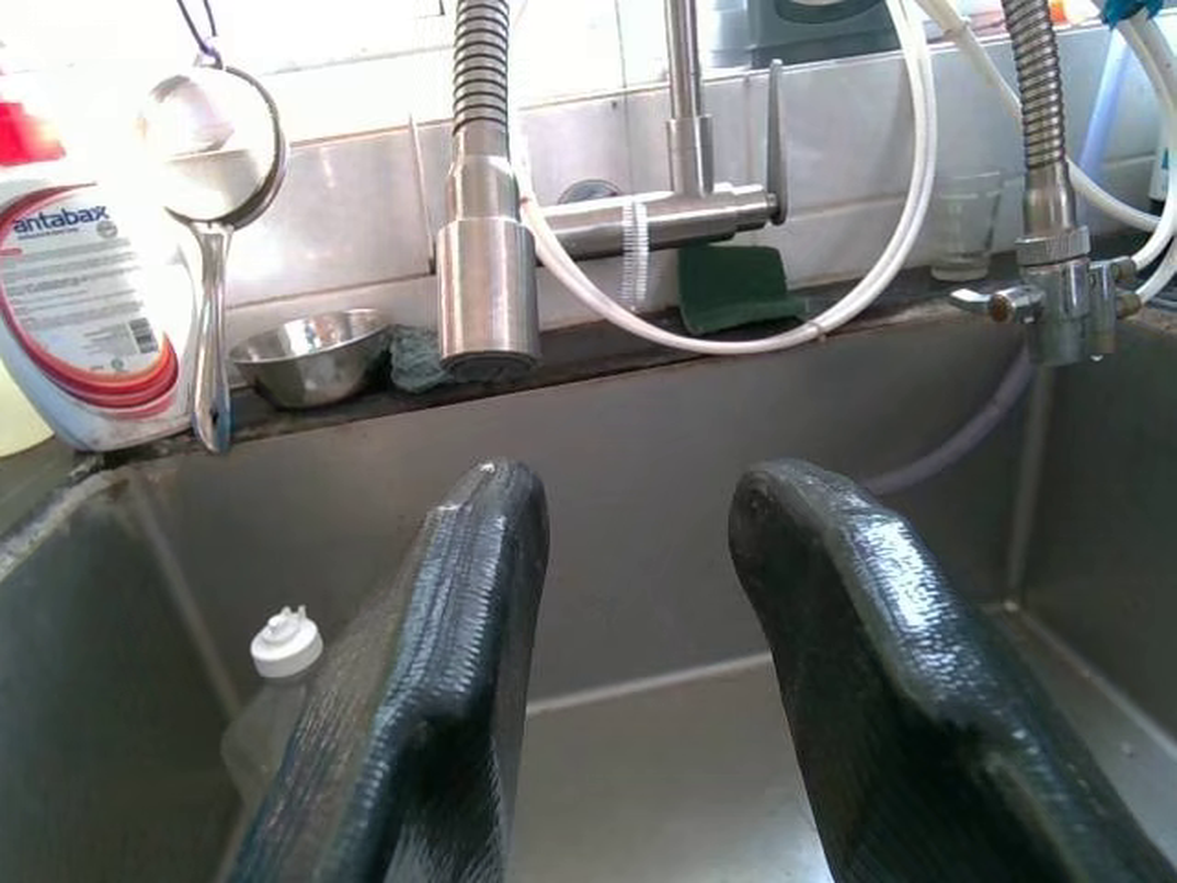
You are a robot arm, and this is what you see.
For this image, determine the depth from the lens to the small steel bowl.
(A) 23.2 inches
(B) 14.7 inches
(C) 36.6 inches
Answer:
B
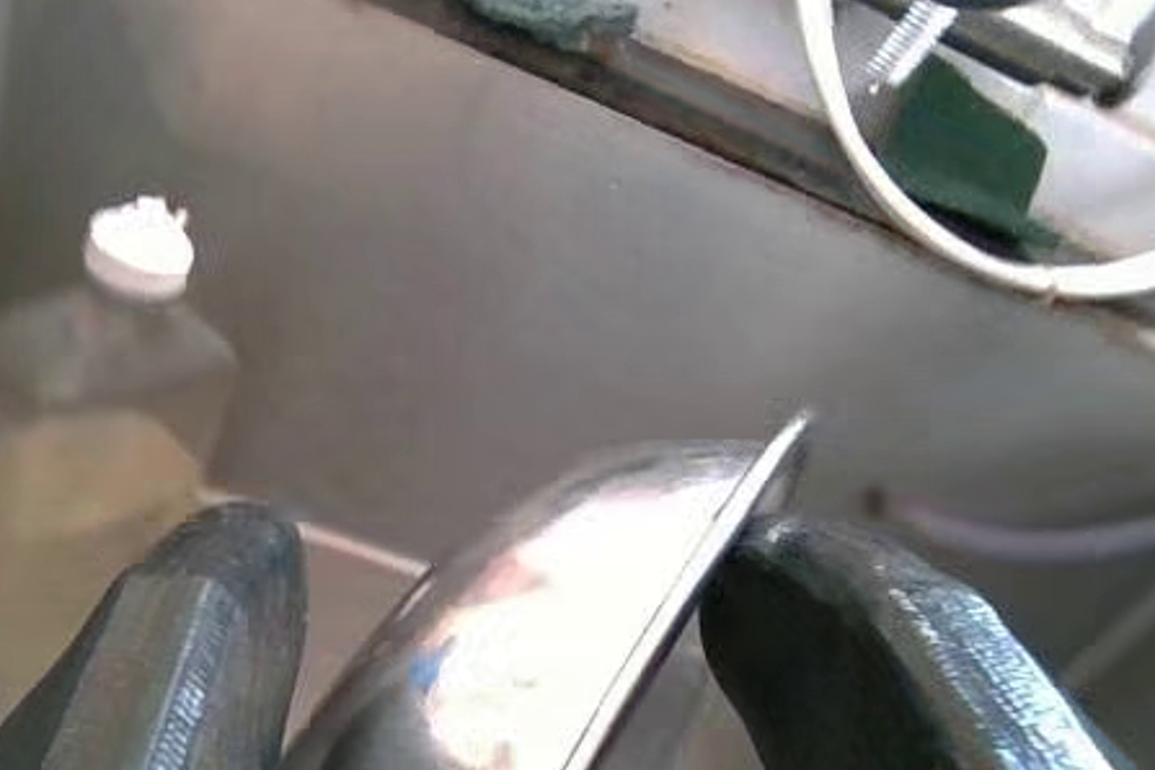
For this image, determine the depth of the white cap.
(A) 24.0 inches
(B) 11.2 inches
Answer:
B
